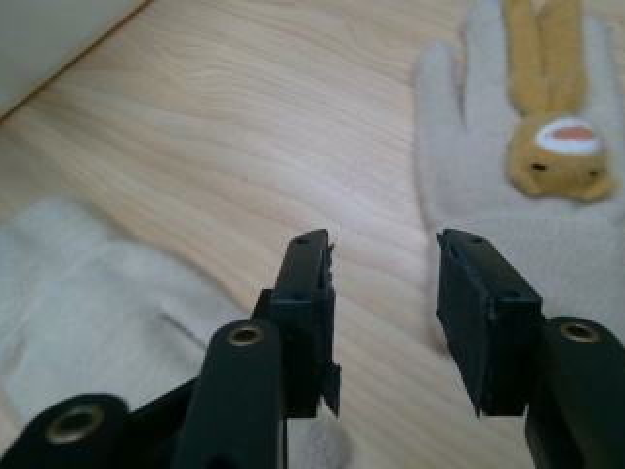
Query: Can you tell if the spot at pixel 366,243 is closer to the camera than the spot at pixel 583,260? Return a boolean.
Result: false
Query: The spot at pixel 510,194: less than 0.43 meters from camera? Return a boolean.
Result: true
Query: Which one is more distant from the lens: the spot at pixel 510,47 or the spot at pixel 622,274?
Result: the spot at pixel 510,47
Query: Where along the depth axis is the spot at pixel 366,90, counting from the camera?
Result: 0.239 meters
